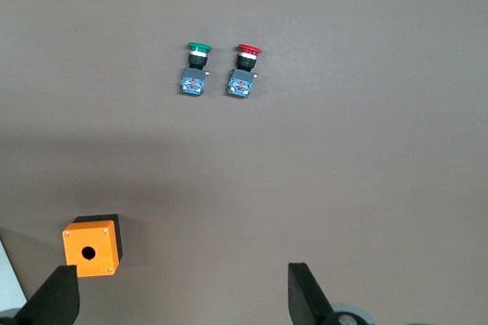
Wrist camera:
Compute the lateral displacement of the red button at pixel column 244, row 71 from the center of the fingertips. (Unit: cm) Right: 7.1 centimeters.
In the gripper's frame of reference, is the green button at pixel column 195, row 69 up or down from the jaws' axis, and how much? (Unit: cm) Up: 12.3 centimeters.
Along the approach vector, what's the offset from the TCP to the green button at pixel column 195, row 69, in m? Approximately 0.400 meters.
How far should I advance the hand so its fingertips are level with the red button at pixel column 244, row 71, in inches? Approximately 15.7 inches.
